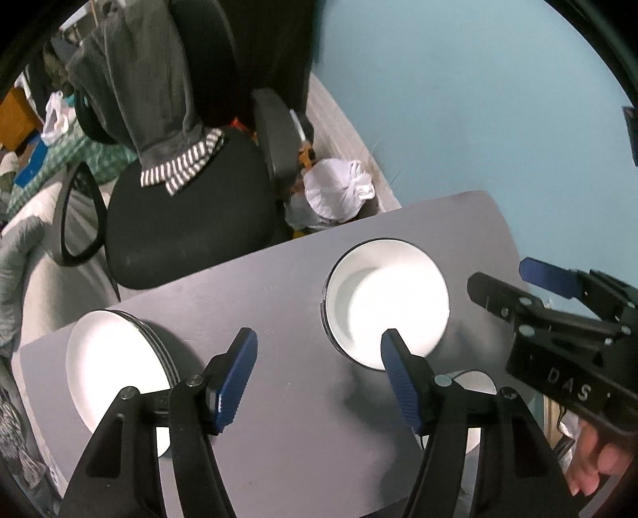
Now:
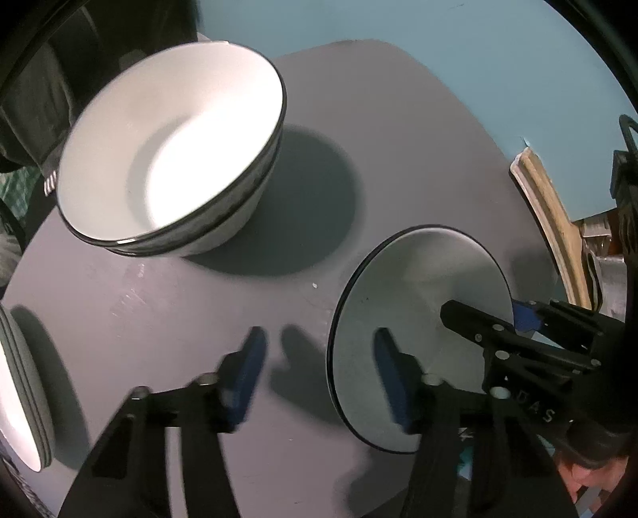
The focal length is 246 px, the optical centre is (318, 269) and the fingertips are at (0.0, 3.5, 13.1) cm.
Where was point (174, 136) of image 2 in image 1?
[367, 279]
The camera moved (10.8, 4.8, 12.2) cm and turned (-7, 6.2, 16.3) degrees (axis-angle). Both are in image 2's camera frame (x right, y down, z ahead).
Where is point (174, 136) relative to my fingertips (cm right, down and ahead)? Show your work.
Match in image 1: (367, 279)
Lens distortion: too large to triangulate
Estimated depth ~ 12.1 cm
Right of the camera ~ -9.3 cm
Down from the camera ~ -8.5 cm
From the fingertips = (right, down, depth) - fingertips = (-9.3, -8.5, 12.1) - (0.0, 3.5, 13.1) = (-9.3, -12.0, -1.0) cm
Between the fingers? no
